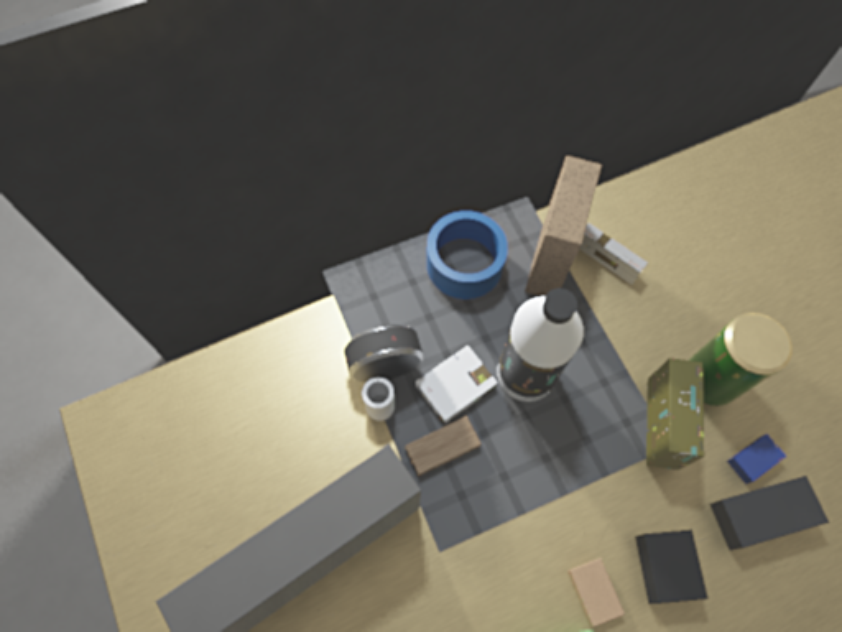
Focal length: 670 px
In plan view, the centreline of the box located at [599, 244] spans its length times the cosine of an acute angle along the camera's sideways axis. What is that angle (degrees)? 40
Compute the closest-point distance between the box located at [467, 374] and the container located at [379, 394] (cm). 3
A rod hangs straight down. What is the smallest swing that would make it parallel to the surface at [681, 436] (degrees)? 90
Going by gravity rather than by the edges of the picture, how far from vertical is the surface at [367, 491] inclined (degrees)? 90
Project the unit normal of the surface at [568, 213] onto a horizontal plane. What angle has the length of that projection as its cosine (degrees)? 90
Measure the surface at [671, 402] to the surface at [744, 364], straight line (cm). 8
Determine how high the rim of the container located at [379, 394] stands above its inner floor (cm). 5
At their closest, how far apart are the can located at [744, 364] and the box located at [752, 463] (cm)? 5
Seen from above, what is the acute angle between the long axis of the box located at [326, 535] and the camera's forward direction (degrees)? 53
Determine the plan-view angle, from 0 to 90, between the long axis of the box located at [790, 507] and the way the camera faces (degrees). 73
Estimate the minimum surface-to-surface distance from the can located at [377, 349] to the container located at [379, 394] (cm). 1
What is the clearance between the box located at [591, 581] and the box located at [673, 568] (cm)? 3
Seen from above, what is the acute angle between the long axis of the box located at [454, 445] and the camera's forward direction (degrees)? 62
